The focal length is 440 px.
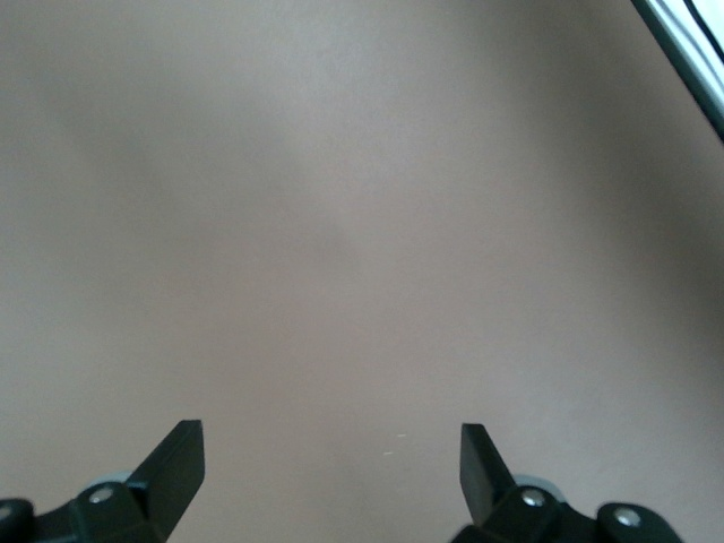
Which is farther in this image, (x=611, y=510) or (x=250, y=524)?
(x=250, y=524)

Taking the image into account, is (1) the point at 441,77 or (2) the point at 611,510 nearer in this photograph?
(2) the point at 611,510

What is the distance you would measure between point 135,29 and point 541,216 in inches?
15.12

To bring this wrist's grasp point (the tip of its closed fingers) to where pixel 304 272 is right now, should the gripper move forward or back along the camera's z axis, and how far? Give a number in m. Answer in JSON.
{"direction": "forward", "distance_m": 0.207}

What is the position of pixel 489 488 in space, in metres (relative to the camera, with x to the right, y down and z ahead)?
(0.033, 0.057, 0.115)

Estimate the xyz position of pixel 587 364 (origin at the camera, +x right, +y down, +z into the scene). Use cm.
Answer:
(18.0, 7.4, 35.1)

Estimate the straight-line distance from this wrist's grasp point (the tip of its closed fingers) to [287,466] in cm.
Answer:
24.4

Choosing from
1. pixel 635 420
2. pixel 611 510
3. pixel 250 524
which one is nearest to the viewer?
pixel 611 510

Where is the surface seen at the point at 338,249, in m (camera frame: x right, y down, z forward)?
(-0.022, -0.020, 0.368)

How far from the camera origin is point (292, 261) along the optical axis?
0.372 m

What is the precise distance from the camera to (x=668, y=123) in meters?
0.342

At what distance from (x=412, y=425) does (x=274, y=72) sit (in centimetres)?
32.0

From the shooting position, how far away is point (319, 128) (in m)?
0.367

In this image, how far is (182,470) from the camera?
0.133 m

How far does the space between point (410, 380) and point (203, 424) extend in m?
0.186

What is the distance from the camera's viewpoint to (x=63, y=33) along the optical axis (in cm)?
38.7

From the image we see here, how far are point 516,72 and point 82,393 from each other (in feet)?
1.532

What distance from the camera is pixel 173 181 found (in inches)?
14.97

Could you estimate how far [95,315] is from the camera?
0.389m

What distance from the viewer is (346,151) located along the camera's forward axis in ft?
1.200

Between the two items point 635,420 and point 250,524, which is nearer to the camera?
point 635,420

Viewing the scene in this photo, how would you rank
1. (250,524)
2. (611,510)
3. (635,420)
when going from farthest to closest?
(250,524) > (635,420) > (611,510)

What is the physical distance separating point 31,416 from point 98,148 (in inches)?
9.94

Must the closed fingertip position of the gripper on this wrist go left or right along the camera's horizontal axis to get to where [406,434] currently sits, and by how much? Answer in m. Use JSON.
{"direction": "right", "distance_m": 0.046}

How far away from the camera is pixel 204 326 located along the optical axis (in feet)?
1.247

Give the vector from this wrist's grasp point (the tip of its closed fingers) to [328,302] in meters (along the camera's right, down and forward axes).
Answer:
(-0.020, -0.035, 0.206)

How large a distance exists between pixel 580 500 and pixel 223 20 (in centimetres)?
50.1
